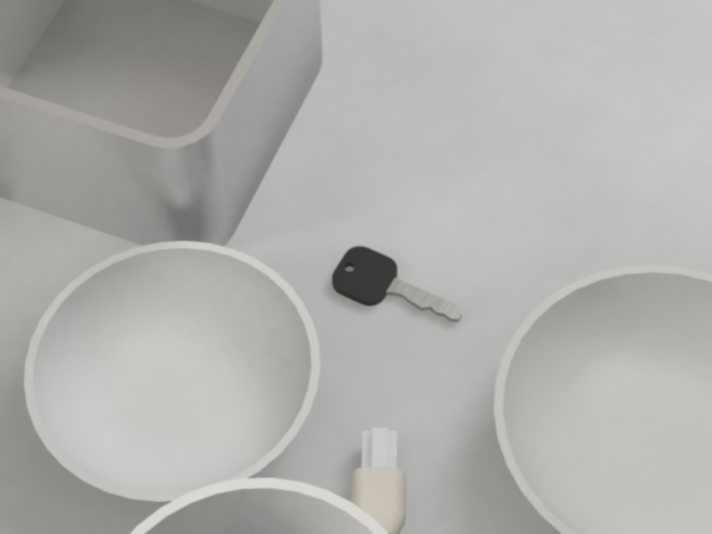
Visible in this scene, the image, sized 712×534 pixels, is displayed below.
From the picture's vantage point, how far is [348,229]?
1.900 ft

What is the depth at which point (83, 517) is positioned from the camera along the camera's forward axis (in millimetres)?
519

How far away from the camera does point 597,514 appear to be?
0.510 metres

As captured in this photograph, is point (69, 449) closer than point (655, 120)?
Yes

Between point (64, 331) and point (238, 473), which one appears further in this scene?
point (64, 331)

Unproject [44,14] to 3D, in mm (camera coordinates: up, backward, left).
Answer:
(102, -625, 125)

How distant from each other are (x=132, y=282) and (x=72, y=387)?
4.3 centimetres

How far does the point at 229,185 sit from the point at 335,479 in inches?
4.41

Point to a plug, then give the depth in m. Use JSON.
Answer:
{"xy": [380, 481], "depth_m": 0.510}

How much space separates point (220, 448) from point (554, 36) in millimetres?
224

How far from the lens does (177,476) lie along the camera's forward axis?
519 mm

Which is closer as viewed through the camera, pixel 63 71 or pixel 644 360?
pixel 644 360

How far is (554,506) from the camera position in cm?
50.1

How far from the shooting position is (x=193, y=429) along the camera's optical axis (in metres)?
0.531

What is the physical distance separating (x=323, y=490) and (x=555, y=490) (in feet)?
0.394

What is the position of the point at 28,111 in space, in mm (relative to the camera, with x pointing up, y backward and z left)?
(53, -529, 112)

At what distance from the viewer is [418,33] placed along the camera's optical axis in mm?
630

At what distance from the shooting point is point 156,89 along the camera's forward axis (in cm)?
61.2
